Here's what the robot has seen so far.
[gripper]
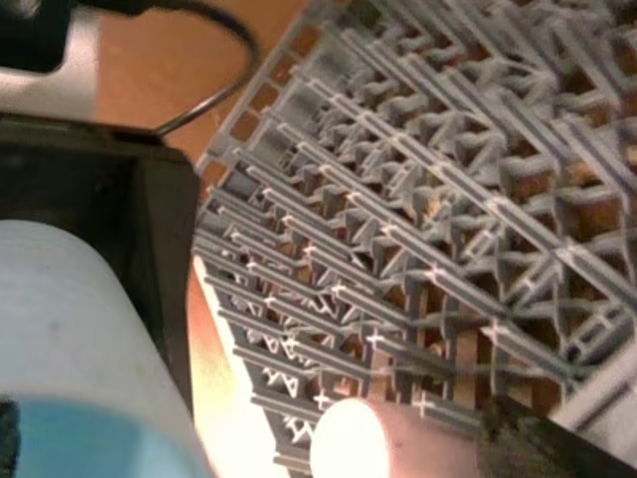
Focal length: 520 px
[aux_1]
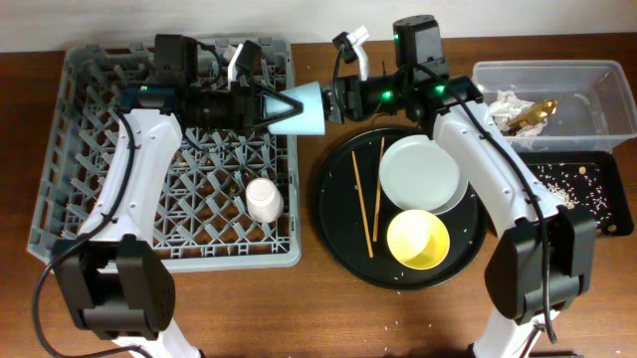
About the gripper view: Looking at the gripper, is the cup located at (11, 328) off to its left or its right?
left
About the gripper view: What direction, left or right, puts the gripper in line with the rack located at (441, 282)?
right
